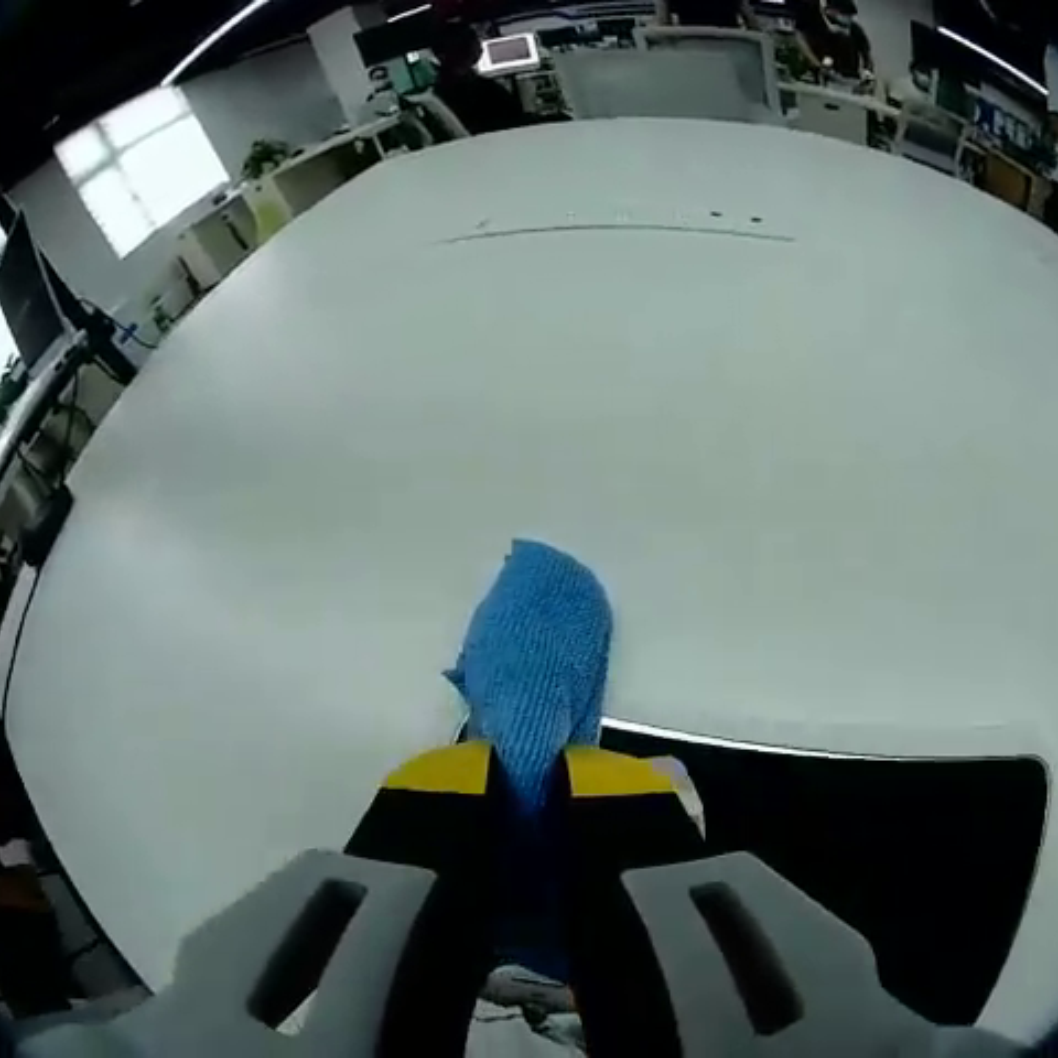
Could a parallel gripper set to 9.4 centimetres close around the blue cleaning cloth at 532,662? yes
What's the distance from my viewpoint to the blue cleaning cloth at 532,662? 10.2 centimetres
